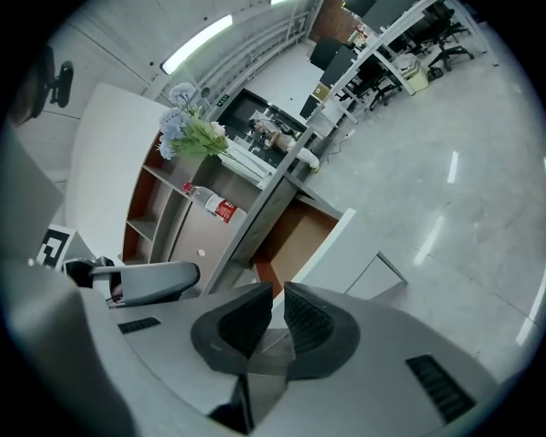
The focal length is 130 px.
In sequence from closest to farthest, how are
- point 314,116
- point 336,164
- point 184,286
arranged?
point 184,286
point 336,164
point 314,116

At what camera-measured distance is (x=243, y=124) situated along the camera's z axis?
2.827 m

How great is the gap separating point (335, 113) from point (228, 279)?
13.766 feet

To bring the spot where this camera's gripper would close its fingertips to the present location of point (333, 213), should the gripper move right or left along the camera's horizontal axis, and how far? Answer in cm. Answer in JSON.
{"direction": "right", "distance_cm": 9.0}

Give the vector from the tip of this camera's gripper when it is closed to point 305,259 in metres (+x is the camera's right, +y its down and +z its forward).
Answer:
(0.067, 0.028, 0.137)

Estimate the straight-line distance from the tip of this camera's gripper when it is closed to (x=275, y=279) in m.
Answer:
0.183

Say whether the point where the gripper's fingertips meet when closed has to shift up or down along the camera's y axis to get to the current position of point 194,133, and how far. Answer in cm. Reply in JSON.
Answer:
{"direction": "up", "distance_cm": 23.3}

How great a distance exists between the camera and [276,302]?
0.144m

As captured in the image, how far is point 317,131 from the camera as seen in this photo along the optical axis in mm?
2889

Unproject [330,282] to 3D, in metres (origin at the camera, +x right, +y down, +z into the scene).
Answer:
(0.072, 0.084, 0.151)

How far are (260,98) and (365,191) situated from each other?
3.567 meters

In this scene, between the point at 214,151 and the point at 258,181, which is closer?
the point at 214,151

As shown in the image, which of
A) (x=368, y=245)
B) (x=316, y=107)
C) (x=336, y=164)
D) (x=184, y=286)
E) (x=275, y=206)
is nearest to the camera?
(x=184, y=286)

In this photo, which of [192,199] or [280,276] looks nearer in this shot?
[280,276]

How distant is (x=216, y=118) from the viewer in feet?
8.341

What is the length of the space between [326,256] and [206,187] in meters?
0.640

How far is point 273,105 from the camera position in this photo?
2.740 metres

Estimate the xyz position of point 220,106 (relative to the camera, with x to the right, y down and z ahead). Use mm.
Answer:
(-1141, -2325, 2052)

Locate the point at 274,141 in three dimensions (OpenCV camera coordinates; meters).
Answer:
(-0.025, -1.649, 2.521)

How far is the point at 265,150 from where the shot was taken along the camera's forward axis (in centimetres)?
295.1

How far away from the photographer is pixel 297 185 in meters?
0.237

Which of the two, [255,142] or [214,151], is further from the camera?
[255,142]

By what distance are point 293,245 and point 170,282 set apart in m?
0.244

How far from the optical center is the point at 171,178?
50.3 centimetres

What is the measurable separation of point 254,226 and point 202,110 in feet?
11.381

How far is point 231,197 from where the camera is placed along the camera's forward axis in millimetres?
619

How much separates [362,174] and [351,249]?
136.8 centimetres
